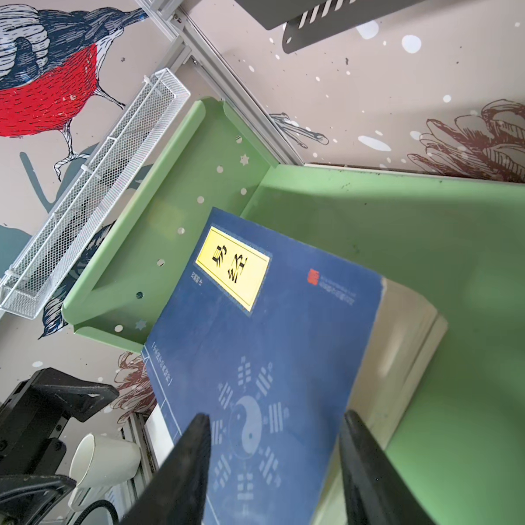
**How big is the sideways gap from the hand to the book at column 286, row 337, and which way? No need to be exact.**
right 7 millimeters

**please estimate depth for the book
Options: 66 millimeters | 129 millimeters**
129 millimeters

